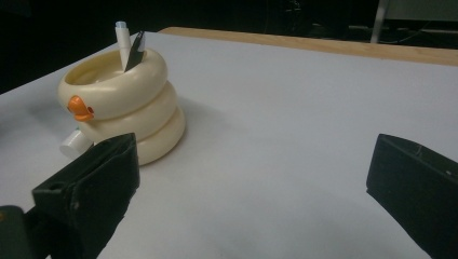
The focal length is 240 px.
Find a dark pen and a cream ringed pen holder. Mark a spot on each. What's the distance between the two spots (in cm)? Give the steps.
Dark pen: at (135, 55), depth ~ 20.2 cm
Cream ringed pen holder: at (120, 103), depth ~ 19.5 cm
Difference across the image ~ 4.3 cm
Depth difference = 20.2 - 19.5 = 0.7 cm
Straight-line distance = sqrt(difference across the image**2 + depth difference**2) = sqrt(4.3**2 + 0.7**2) = 4.4 cm
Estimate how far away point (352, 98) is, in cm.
27.8
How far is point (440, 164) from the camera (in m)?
0.065
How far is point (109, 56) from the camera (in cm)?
25.3
